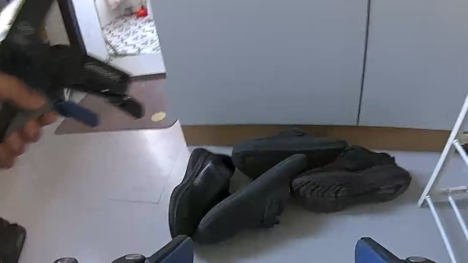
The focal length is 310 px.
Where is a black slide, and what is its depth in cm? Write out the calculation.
Location: (257, 206)
Opposite edges: (243, 187), (269, 227)
Apparent span = sqrt((269 - 243)^2 + (227 - 187)^2) = 48 px
True span: about 10.2 cm
Distance from the camera = focal length * true span / apparent span = 310 * 10.2 / 48 = 65.9 cm
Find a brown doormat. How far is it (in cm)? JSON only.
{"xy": [150, 92], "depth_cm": 118.6}
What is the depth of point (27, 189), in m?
0.82
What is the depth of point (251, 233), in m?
0.69
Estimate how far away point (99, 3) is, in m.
2.05
